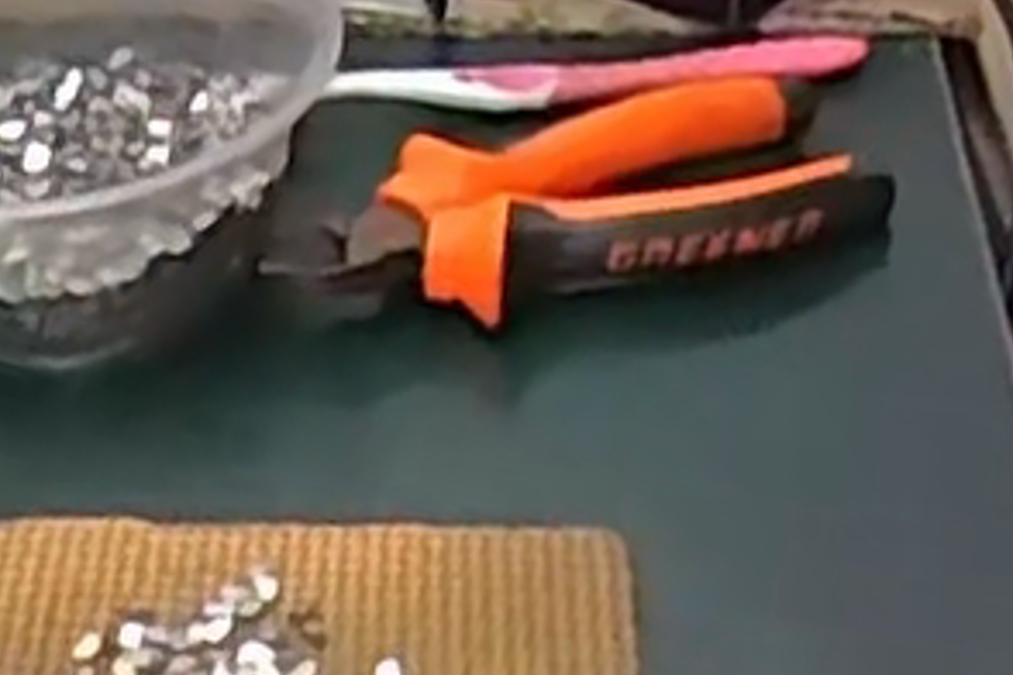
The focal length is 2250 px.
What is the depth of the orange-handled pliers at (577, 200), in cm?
55.4
